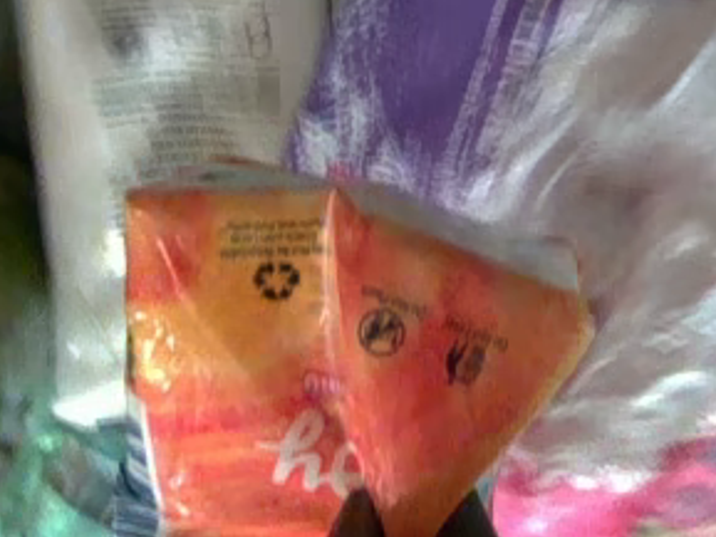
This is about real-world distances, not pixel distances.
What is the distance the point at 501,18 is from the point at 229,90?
0.062 meters

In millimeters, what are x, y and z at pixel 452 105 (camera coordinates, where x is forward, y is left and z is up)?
(131, -16, 27)

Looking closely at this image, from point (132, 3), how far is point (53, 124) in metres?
0.031

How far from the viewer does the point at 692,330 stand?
0.128 meters

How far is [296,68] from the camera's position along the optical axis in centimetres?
16.1

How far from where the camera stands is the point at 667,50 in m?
0.119

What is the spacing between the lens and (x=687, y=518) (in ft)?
0.456

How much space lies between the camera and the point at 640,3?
0.388 ft

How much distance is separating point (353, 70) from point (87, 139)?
6.2cm

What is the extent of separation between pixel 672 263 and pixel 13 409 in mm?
148

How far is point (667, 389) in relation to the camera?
131 millimetres

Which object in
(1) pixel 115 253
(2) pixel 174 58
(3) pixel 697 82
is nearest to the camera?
(3) pixel 697 82

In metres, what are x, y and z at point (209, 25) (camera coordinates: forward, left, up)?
(0.157, 0.029, 0.047)

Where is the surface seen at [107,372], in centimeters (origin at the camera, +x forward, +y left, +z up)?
(19.9, 6.0, -2.5)

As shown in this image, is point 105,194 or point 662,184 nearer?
point 662,184

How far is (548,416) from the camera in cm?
13.6

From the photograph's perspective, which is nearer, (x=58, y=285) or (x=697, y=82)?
(x=697, y=82)

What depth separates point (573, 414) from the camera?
0.135m

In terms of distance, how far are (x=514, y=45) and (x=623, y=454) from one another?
71 mm

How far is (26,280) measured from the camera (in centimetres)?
19.1

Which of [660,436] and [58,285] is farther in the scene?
[58,285]

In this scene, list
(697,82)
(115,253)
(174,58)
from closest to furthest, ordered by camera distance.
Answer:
(697,82) → (174,58) → (115,253)
